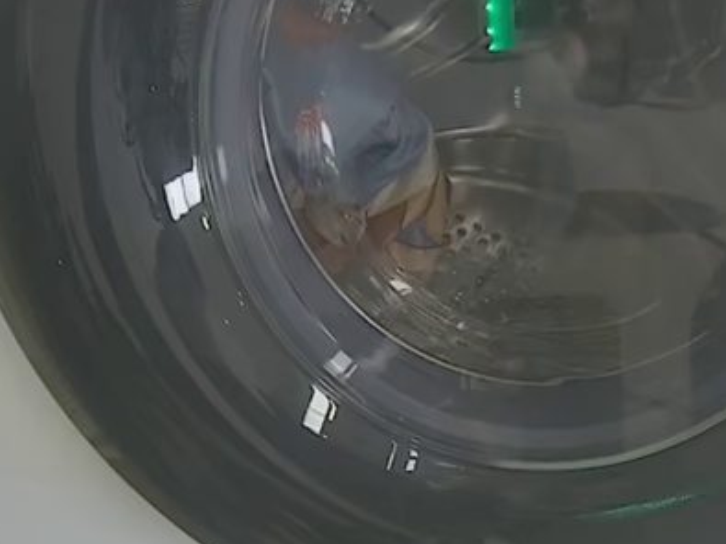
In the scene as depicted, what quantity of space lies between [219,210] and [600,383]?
20.2 centimetres

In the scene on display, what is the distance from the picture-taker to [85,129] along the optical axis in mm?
409

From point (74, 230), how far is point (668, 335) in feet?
0.908

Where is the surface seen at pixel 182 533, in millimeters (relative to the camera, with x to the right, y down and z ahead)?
(-101, 146, 502)

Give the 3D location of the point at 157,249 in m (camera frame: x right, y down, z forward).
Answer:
(-0.090, -0.008, 0.428)

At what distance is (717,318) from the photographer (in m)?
0.420

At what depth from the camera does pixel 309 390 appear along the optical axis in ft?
1.482

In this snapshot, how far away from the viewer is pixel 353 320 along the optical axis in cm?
45.9

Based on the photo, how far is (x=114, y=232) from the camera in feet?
1.384

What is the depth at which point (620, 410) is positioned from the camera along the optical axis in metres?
0.441

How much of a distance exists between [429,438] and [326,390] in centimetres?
5.8

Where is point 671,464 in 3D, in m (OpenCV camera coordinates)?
(0.149, 0.091, 0.411)

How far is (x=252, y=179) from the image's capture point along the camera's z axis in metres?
0.447

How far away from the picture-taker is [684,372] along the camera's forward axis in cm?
42.8

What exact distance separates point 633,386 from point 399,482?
12.8 cm

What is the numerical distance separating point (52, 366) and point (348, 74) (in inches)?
7.51

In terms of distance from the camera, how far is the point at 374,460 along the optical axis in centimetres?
44.8

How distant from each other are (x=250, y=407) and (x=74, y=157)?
0.432ft
